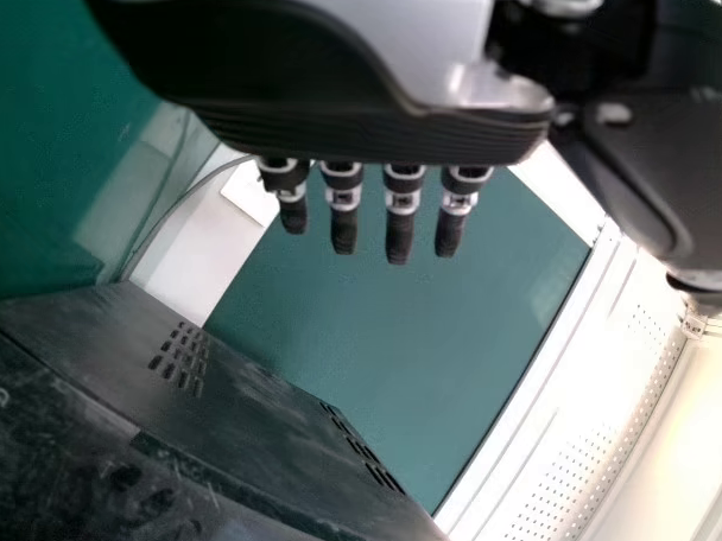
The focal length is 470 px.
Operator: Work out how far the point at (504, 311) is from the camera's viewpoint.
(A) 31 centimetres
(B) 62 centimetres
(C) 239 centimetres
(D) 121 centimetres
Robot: (B)
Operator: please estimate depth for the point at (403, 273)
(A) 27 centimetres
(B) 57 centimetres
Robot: (B)
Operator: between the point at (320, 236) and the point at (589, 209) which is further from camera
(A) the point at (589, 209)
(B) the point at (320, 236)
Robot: (A)
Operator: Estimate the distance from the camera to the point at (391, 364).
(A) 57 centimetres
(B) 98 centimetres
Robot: (A)
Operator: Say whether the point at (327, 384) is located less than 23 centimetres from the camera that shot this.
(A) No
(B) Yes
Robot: (A)
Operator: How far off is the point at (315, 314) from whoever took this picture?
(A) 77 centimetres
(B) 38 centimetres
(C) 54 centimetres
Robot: (C)
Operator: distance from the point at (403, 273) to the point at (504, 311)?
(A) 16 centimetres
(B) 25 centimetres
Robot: (A)
